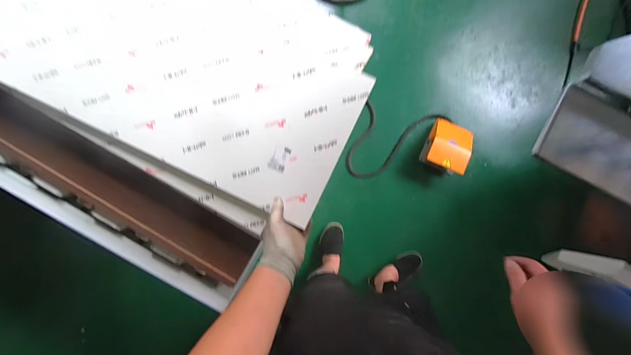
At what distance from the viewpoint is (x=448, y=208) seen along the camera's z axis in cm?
139.2

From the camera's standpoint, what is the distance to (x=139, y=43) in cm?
61.9

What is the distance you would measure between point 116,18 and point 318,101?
478 millimetres

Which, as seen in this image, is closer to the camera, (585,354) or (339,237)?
(585,354)

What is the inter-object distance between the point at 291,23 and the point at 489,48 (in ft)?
4.129

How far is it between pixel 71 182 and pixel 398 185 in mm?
1223

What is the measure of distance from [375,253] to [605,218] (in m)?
0.836

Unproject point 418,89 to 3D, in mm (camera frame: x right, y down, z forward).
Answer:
(513, -436, 1421)

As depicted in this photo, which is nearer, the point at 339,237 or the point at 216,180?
the point at 216,180

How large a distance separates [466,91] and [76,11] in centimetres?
151.6

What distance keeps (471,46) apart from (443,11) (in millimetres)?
236

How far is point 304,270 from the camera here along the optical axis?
4.221 ft

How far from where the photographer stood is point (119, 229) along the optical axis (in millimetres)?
675

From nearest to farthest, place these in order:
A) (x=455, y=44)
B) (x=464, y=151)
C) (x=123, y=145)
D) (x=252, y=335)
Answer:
(x=252, y=335) < (x=123, y=145) < (x=464, y=151) < (x=455, y=44)

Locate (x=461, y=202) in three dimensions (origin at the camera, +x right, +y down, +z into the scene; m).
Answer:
(0.700, 0.118, 1.374)

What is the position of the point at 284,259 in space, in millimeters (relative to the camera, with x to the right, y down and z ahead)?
(-54, 142, 493)

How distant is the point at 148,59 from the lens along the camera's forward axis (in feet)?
2.014

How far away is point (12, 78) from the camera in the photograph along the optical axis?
608mm

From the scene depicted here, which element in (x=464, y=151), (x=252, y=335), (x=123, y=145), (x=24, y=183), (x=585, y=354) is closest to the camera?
(x=252, y=335)

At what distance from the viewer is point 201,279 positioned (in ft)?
2.237

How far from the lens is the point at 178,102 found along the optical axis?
0.604 m

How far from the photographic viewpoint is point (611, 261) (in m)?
0.846

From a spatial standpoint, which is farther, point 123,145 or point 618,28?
point 618,28
